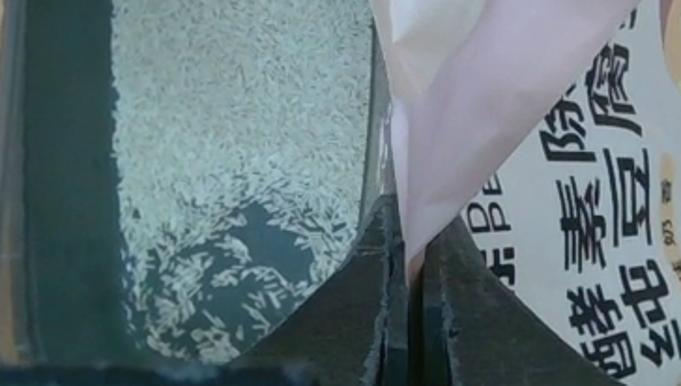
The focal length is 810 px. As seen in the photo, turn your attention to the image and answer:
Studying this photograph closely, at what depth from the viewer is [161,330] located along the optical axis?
51.8 cm

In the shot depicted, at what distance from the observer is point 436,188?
122 millimetres

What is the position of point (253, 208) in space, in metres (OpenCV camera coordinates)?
(-0.049, 0.008, 0.482)

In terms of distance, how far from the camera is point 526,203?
174 mm

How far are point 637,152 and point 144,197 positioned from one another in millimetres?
366

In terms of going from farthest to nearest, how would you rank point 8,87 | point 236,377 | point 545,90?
point 8,87, point 545,90, point 236,377

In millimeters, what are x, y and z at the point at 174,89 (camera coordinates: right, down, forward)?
(-99, -64, 500)

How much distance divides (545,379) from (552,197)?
112mm

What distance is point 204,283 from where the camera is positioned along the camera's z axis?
19.73 inches

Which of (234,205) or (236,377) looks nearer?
(236,377)

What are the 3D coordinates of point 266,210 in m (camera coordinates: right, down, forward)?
(-0.041, 0.009, 0.478)

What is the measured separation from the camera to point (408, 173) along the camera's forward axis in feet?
0.406

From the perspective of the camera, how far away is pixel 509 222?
0.557 ft

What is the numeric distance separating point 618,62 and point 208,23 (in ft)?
1.053

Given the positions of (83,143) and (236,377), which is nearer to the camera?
(236,377)

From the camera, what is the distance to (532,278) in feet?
0.564

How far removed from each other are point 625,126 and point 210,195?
324 millimetres

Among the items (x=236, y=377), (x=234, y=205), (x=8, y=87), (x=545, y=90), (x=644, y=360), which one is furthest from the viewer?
(x=234, y=205)

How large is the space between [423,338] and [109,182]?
18.11 inches

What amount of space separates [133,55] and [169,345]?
7.08 inches

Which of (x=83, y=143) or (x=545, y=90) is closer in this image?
(x=545, y=90)

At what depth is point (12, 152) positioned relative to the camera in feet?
1.481

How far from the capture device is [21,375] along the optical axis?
3.7 centimetres
